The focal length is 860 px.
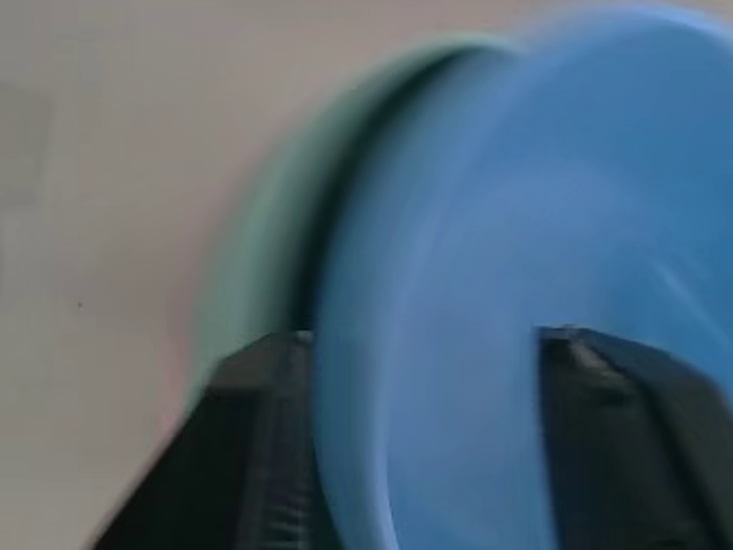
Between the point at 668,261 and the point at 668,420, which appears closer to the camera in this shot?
the point at 668,420

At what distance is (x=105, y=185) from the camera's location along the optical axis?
21.9cm

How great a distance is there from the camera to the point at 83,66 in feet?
0.727

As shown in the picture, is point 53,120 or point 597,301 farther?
point 53,120

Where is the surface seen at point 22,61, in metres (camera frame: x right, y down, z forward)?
(-0.089, -0.055, 0.216)

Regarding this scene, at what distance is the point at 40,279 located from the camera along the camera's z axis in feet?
0.684

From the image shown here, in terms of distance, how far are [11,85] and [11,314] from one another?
0.059 meters

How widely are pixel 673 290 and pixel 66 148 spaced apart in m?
0.150

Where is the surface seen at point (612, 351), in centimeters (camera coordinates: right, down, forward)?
(2.4, 0.8, 8.6)

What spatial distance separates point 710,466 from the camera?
6.6 cm

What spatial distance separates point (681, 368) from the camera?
79mm

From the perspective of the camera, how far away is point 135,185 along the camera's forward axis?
0.726 feet

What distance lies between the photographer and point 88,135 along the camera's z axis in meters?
0.219

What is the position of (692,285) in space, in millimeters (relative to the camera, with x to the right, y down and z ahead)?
(68, 2, 180)

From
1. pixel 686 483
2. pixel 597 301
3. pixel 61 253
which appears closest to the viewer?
pixel 686 483

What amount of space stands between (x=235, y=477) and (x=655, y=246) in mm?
123

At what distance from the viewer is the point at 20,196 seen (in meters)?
0.210

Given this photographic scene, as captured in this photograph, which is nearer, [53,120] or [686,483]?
[686,483]

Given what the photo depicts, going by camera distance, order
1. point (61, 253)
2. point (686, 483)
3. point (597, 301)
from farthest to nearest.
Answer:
1. point (61, 253)
2. point (597, 301)
3. point (686, 483)

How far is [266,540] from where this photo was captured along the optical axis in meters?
0.064

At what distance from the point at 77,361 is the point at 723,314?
0.150m

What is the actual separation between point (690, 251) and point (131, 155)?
0.457ft
